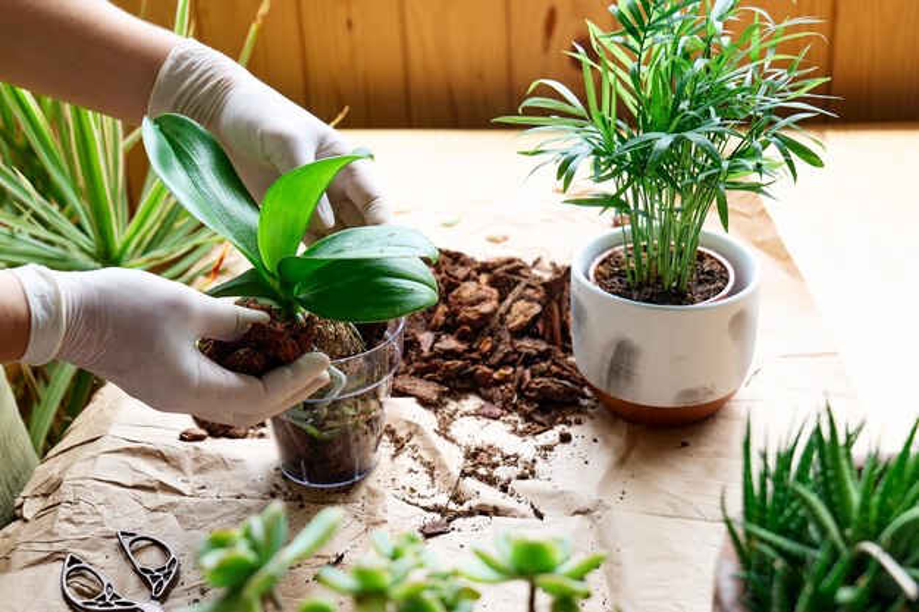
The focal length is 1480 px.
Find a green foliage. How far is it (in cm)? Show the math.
Position in the image: (282, 226)
Opposite edges: (144, 144), (420, 308)
Span in the image = √((420 - 144)² + (308 - 144)²) = 321 px
Real span ≈ 20.6 cm
Depth = focal length × real span / span in the image = 1480 × 20.6 / 321 = 95.0 cm
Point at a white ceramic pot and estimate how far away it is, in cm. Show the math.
Position in the image: (665, 341)
Opposite edges: (573, 347), (755, 333)
Span in the image = √((755 - 573)² + (347 - 333)²) = 183 px
Real span ≈ 12.7 cm
Depth = focal length × real span / span in the image = 1480 × 12.7 / 183 = 102.7 cm
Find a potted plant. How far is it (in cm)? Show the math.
Position in the image: (304, 297)
Opposite edges: (178, 115), (375, 464)
Span in the image = √((375 - 178)² + (464 - 115)²) = 401 px
Real span ≈ 26.1 cm
Depth = focal length × real span / span in the image = 1480 × 26.1 / 401 = 96.3 cm
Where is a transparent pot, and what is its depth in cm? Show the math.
Position in the image: (341, 419)
Opposite edges: (297, 482), (404, 320)
Span in the image = √((404 - 297)² + (482 - 320)²) = 194 px
Real span ≈ 13.2 cm
Depth = focal length × real span / span in the image = 1480 × 13.2 / 194 = 100.7 cm
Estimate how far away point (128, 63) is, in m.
1.125
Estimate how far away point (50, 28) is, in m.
1.101
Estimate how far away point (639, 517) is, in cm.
99.5
